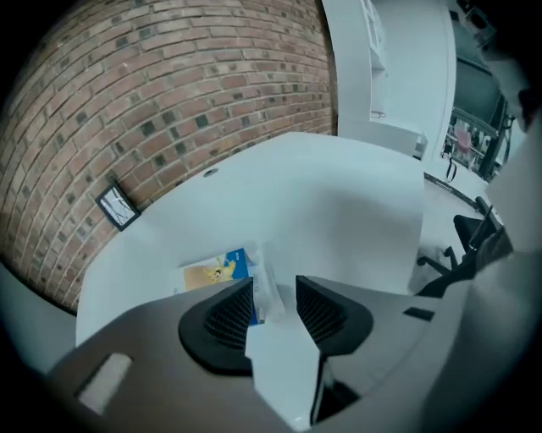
Query: Point to the packet, then give the depth in inches.
Result: (217, 271), 5.5 in
